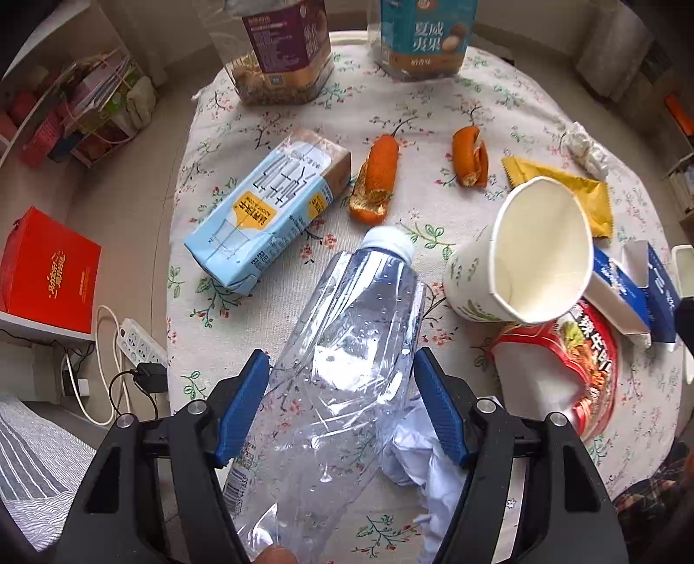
The range from the camera to the bottle @ (347, 369) is 4.2 inches.
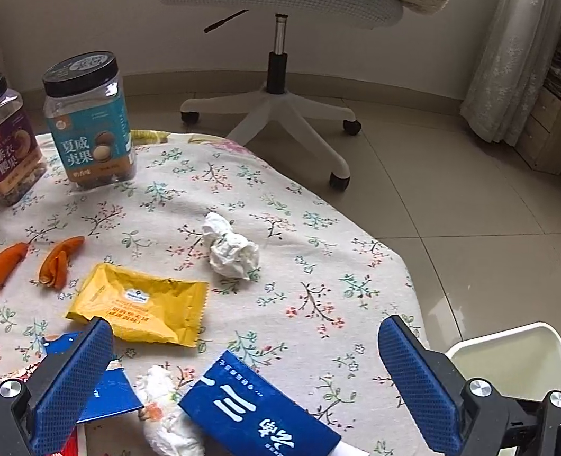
The range from the camera to the yellow wrapper @ (142, 303) is 10.7 inches.
